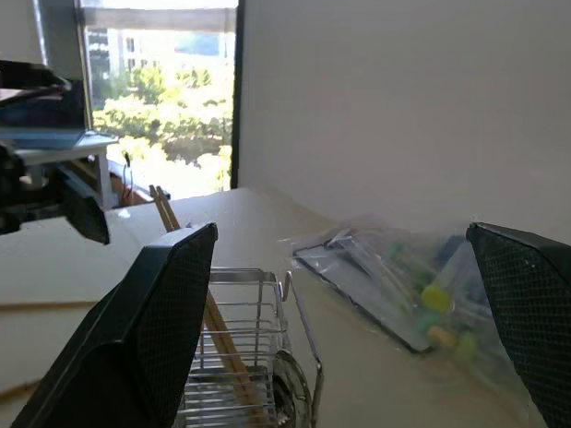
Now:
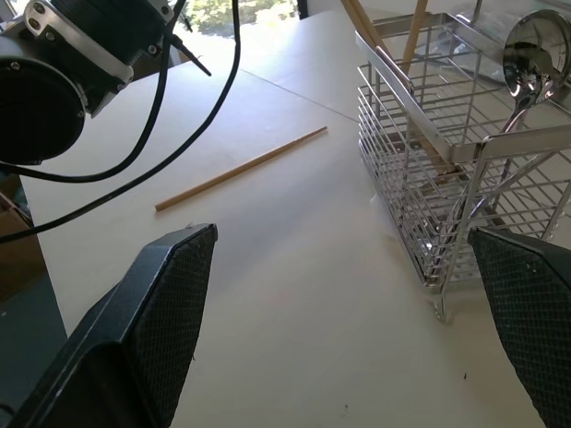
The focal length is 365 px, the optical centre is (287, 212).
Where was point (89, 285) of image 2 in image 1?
out of view
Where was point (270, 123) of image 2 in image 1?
hidden
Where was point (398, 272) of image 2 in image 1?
out of view
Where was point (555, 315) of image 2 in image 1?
on the gripper
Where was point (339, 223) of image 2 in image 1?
out of view
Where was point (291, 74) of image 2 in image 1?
hidden
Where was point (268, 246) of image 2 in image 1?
out of view
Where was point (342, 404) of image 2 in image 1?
out of view
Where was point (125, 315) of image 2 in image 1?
on the gripper
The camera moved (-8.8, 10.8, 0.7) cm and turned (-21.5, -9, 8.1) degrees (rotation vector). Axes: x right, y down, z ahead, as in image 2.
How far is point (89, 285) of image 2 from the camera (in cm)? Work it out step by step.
Match in image 1: out of view, so can't triangulate
Depth by eye: about 33.5 cm
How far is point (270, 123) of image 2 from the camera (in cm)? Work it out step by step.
Match in image 1: hidden, so can't triangulate
Depth by eye: about 51.1 cm
